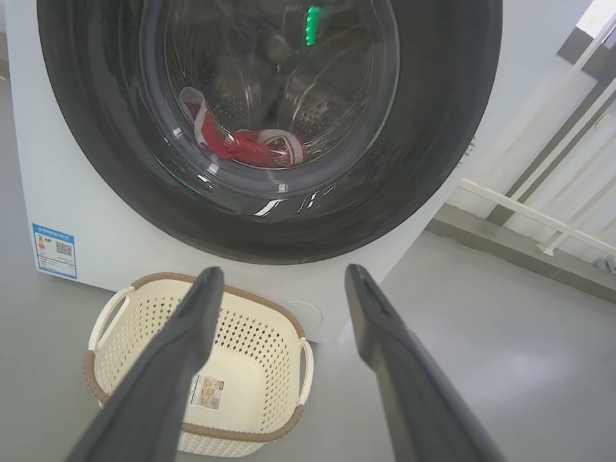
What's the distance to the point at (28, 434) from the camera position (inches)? Maybe 15 in.
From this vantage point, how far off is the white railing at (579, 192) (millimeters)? The depth is 1575 mm.
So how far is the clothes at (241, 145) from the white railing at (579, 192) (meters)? Straight line: 1.77 m.
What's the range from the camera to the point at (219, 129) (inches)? About 20 in from the camera.
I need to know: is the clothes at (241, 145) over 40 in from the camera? No
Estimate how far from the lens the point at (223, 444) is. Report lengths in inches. 15 in, roughly.
